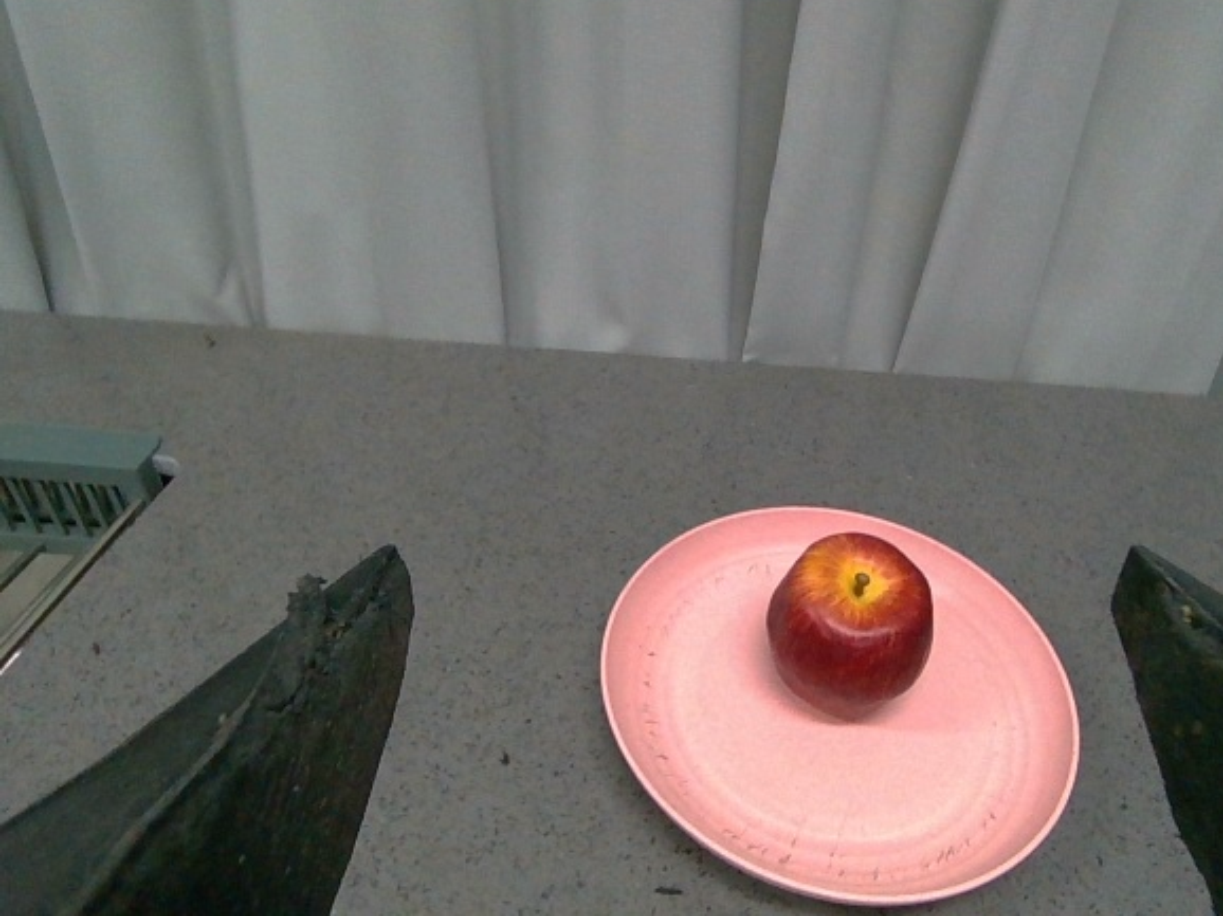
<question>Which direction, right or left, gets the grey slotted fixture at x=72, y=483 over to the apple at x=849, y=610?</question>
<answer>right</answer>
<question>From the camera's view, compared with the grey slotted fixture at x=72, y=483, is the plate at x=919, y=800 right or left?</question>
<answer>right</answer>
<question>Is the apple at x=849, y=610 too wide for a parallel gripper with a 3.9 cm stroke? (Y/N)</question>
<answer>Y.</answer>
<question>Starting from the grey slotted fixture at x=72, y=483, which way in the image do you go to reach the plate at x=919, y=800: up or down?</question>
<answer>down</answer>
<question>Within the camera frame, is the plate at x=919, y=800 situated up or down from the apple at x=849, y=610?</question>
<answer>down</answer>
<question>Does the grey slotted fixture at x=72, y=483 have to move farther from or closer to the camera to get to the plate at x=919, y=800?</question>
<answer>closer</answer>
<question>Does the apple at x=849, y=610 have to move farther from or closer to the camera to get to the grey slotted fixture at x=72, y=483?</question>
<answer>farther</answer>
